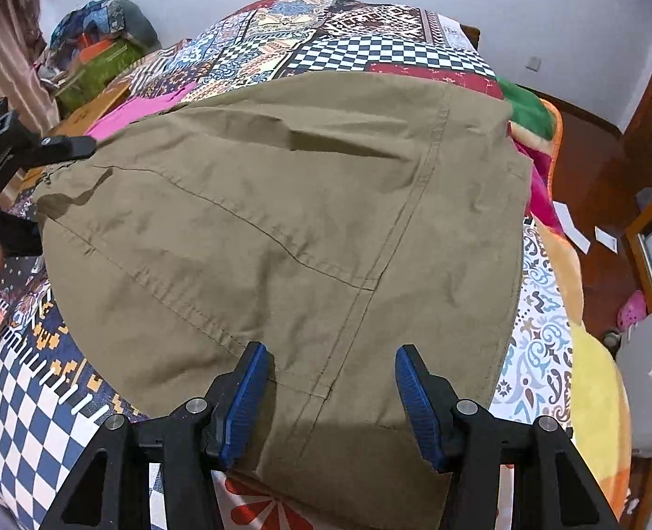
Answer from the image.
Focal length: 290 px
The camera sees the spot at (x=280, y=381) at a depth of 0.11 m.
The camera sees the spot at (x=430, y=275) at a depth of 0.14 m.
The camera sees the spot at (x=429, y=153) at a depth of 0.18 m.
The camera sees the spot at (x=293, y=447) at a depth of 0.10 m.
